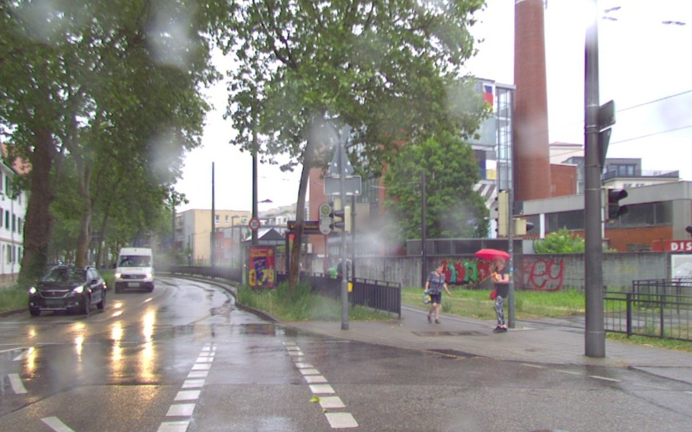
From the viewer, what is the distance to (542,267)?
87.1 feet

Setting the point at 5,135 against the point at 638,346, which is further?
the point at 5,135

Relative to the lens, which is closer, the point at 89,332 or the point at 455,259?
the point at 89,332

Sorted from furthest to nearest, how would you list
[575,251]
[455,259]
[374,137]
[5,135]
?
[5,135] > [455,259] > [575,251] > [374,137]

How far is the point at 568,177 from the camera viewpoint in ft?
231

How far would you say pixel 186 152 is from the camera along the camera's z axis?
117 ft

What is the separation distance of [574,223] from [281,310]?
25.3 metres

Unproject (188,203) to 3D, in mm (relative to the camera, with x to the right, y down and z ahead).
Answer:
(-10856, -836, 40767)

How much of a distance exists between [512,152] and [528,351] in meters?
50.7

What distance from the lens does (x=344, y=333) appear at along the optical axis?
1367 cm

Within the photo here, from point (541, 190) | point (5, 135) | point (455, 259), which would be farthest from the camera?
point (541, 190)

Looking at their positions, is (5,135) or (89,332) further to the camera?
(5,135)

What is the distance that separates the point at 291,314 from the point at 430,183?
33557mm

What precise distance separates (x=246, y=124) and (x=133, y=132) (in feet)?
34.6

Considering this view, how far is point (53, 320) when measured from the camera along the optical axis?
17.1 meters

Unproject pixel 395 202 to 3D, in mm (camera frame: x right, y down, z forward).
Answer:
(5024, -1278, 59640)

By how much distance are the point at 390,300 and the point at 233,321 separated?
4.57m

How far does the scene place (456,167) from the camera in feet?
161

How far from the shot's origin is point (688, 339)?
11486 millimetres

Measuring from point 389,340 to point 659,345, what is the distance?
207 inches

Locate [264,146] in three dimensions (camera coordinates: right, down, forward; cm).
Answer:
(-323, -269, 2361)

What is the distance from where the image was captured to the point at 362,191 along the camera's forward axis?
14.6 metres

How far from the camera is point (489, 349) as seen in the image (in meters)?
10.8
